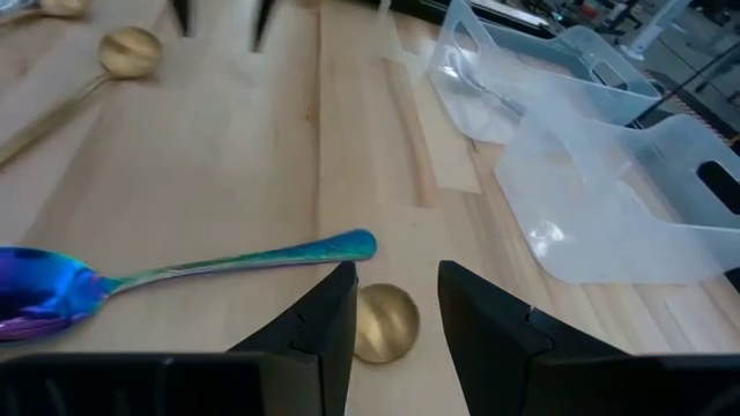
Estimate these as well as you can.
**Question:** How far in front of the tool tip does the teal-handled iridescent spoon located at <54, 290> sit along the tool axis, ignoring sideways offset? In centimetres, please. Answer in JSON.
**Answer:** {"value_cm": 3.1}

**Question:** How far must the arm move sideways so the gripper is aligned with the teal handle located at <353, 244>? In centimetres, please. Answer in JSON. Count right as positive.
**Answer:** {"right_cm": -2.0}

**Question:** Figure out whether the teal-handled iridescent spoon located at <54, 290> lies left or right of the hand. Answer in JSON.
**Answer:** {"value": "left"}

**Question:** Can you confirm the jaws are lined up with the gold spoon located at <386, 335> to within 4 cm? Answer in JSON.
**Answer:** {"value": false}

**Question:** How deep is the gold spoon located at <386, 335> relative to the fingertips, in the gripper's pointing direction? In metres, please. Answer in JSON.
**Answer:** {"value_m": 0.058}

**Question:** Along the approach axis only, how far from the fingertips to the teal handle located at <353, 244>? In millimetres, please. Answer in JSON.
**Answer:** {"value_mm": 111}

